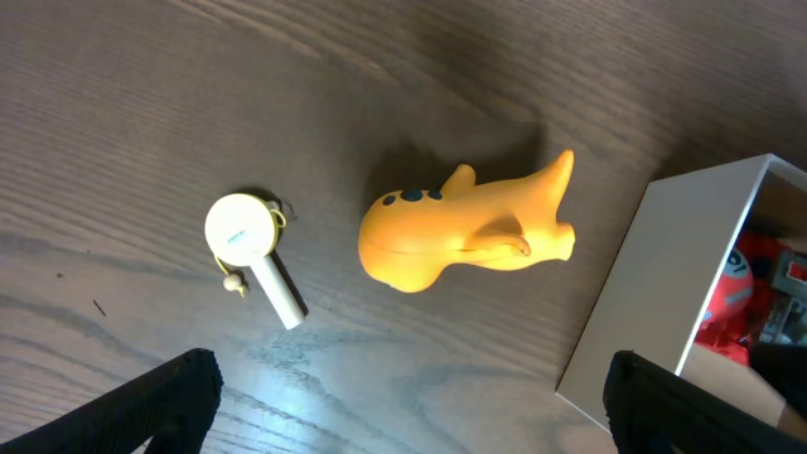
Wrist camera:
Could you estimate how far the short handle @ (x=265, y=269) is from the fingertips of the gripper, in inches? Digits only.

8.4

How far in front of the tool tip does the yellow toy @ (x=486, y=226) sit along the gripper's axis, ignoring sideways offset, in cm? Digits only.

15.2

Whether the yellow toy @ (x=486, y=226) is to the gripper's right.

Yes

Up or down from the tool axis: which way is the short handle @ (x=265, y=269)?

down

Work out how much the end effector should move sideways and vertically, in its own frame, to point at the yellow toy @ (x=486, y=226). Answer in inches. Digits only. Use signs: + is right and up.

1.9, -1.4

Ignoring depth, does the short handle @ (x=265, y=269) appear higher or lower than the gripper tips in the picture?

Higher

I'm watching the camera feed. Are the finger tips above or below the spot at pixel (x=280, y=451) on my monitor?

Above

